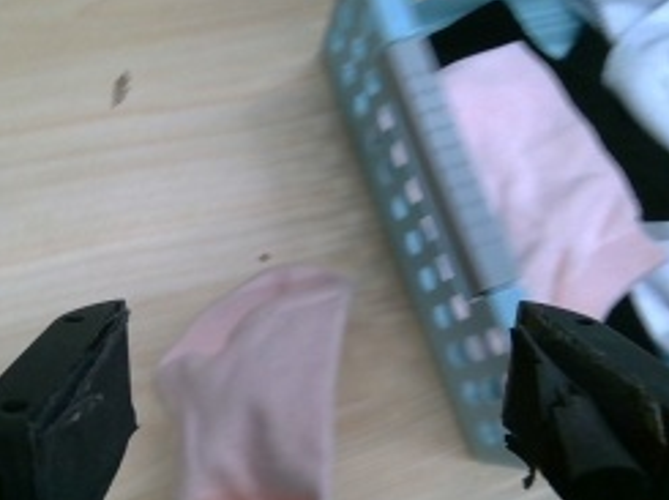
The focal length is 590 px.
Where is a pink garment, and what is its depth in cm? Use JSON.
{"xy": [552, 181], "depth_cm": 23.8}
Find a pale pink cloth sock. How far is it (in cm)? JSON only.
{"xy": [247, 372], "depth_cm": 23.0}
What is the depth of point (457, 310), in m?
0.209
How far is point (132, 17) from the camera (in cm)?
25.7
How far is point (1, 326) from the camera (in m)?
0.221
